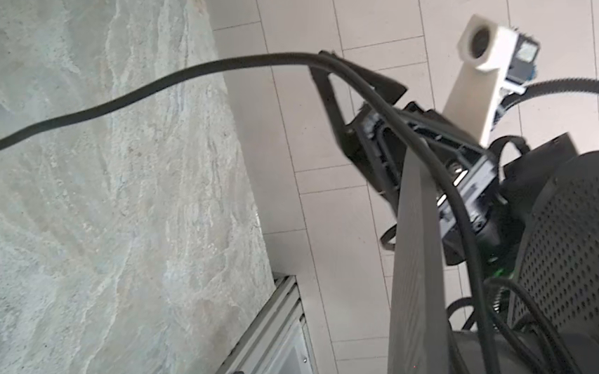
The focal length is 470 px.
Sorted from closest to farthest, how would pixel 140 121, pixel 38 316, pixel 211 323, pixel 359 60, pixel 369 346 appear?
pixel 38 316 → pixel 140 121 → pixel 211 323 → pixel 359 60 → pixel 369 346

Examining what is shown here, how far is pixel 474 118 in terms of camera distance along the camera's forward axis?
11.73 inches

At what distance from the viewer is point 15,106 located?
45.6 centimetres

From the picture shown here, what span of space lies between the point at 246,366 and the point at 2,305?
35.8cm

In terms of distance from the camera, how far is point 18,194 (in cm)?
45.4

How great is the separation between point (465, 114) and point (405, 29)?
0.438m

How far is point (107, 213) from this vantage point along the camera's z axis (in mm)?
535

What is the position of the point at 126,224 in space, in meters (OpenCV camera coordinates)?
(-0.167, 0.033, 0.554)

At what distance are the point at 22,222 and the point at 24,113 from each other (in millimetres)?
86

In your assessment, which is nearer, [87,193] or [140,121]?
[87,193]

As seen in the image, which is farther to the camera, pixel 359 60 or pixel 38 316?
pixel 359 60

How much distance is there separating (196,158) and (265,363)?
0.314 metres

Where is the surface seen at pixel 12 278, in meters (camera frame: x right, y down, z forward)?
(-0.213, 0.063, 0.446)

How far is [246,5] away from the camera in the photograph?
775 millimetres

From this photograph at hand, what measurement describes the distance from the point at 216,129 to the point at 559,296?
1.997 feet

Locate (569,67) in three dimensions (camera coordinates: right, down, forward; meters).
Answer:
(0.408, -0.167, 0.628)

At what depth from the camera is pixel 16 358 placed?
0.445 m

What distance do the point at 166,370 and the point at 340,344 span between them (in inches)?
16.21

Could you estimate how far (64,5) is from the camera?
0.505 m

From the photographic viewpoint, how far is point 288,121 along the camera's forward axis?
813 mm

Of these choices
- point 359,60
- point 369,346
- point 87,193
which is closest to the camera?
point 87,193

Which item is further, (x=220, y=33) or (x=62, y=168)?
(x=220, y=33)

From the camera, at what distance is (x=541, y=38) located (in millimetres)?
629
